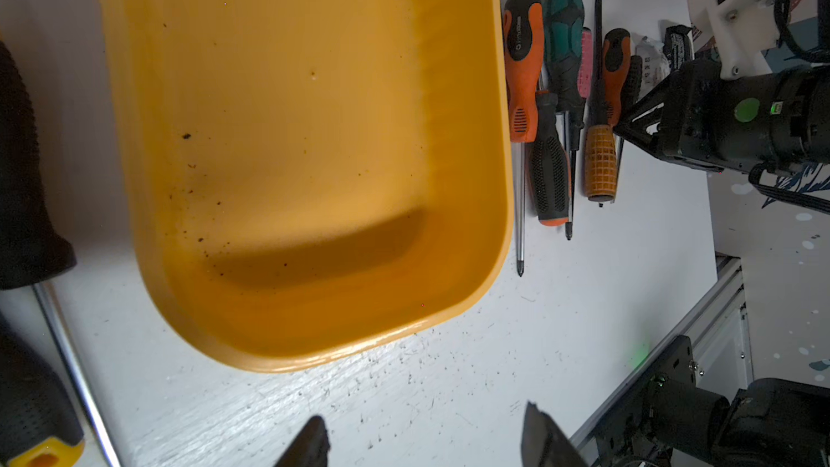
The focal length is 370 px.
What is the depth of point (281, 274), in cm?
19.2
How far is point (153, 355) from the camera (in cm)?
16.5
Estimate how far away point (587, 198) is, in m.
0.348
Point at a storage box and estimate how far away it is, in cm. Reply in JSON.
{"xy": [301, 95], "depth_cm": 19.7}
